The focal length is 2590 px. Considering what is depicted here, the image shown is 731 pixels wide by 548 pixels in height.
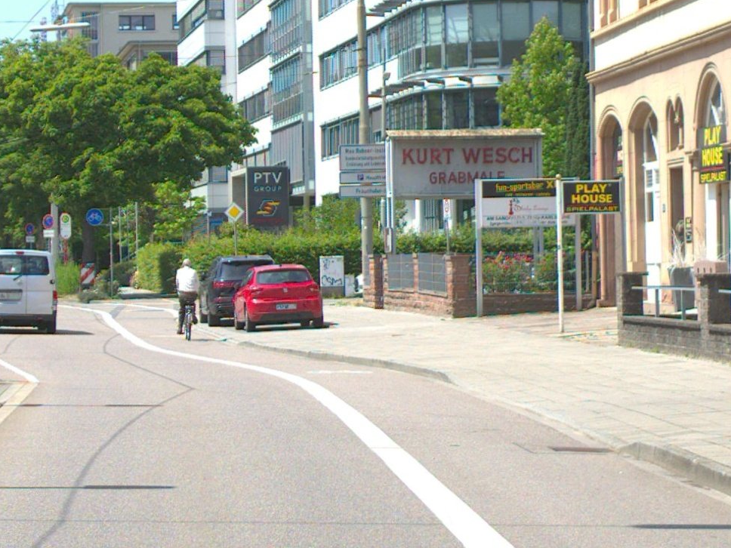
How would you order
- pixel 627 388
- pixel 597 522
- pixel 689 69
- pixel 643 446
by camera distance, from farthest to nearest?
pixel 689 69
pixel 627 388
pixel 643 446
pixel 597 522

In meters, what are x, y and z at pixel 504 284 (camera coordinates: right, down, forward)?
(2.93, 0.21, 54.79)

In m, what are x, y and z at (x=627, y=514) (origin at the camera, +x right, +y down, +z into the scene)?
(1.54, 1.40, 15.24)

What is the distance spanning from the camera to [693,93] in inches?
1882

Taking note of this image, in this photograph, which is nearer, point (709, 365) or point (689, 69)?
point (709, 365)

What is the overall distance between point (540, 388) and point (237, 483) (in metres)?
12.4

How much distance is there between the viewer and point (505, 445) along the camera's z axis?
2069cm

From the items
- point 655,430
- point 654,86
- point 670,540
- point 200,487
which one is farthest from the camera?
point 654,86

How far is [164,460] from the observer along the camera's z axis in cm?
1873

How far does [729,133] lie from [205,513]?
31167 millimetres

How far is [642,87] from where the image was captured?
52.5 metres

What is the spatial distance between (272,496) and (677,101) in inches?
1325

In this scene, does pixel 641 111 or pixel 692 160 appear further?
pixel 641 111

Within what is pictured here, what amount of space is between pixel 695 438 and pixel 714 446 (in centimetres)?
170

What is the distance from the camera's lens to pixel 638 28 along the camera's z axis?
5264cm

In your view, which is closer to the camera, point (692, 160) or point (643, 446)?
point (643, 446)

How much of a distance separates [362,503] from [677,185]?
1402 inches

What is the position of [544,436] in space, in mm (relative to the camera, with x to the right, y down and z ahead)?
(1505, 1362, 21880)

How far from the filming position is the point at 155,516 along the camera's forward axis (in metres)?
14.7

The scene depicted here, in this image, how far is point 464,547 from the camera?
13.4m

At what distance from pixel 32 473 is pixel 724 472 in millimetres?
4738

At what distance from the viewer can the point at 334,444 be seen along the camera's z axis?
20595 millimetres

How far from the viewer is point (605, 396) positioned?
26.9 metres
